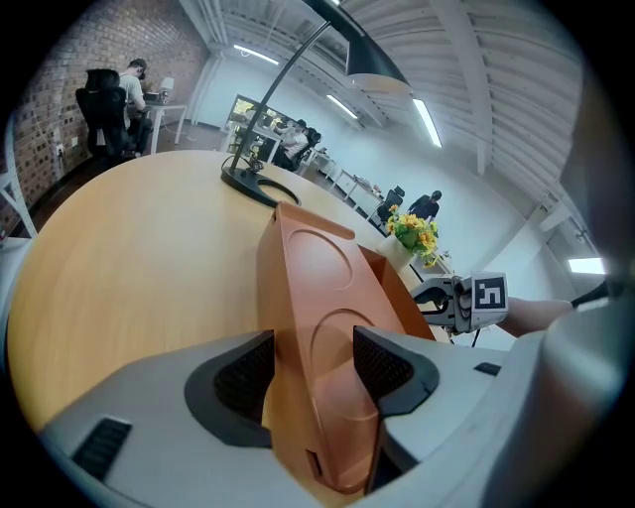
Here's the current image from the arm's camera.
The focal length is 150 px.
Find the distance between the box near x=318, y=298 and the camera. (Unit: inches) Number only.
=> 4.7
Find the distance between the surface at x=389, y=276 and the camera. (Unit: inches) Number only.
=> 11.6
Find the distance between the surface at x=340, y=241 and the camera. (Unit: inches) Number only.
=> 7.8
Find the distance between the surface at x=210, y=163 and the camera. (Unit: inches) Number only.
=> 12.5
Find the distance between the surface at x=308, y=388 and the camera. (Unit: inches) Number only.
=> 2.8
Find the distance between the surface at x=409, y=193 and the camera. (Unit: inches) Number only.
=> 132.1
